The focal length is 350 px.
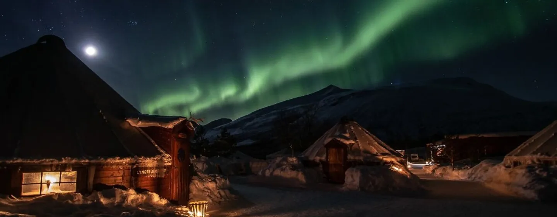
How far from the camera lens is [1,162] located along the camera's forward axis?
29.6ft

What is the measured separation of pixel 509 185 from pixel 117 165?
18167 mm

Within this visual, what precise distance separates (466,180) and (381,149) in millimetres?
5977

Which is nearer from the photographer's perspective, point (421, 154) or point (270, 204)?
point (270, 204)

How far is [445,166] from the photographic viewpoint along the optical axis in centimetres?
3053

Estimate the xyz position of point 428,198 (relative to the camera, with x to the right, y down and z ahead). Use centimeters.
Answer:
(661, 395, 1543)

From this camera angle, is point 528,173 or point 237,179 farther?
point 237,179

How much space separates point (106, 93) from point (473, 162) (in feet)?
111

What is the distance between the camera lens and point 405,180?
62.6ft

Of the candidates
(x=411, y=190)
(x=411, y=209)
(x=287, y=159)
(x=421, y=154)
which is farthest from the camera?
(x=421, y=154)

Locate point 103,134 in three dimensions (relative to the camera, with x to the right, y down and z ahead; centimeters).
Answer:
(-574, 85, 1149)

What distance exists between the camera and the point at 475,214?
11.4m

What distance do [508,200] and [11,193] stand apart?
56.6 feet

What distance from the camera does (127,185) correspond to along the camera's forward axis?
1124cm

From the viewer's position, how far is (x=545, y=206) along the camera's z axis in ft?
41.8

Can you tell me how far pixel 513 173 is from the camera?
60.1 feet

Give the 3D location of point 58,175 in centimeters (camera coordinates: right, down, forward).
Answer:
(-864, 264, 1379)

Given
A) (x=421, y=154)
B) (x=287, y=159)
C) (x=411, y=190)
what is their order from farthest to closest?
1. (x=421, y=154)
2. (x=287, y=159)
3. (x=411, y=190)

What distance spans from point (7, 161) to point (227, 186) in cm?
840

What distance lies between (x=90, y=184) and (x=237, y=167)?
1019 inches

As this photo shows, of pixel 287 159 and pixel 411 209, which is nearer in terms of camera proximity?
pixel 411 209

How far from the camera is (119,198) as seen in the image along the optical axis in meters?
10.2

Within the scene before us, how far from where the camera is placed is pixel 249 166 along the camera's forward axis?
1459 inches
